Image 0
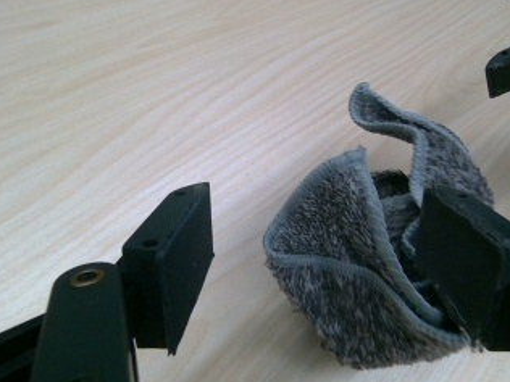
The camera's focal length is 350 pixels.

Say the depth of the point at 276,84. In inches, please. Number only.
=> 10.6
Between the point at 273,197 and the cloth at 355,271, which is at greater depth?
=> point at 273,197
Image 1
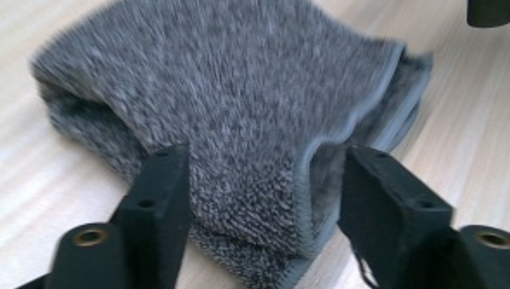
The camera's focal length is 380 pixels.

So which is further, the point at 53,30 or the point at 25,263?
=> point at 53,30
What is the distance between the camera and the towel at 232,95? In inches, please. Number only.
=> 6.8
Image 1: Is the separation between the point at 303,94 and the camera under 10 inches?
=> yes
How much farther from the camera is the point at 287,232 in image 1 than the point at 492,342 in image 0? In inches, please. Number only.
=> 2.1
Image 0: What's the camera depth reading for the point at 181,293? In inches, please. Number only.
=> 3.2
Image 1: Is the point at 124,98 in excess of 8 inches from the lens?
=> no
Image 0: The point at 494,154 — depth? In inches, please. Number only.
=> 10.1
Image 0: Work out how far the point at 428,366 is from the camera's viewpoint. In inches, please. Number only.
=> 6.7
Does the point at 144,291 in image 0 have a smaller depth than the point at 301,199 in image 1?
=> yes
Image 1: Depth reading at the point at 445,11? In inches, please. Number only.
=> 10.8
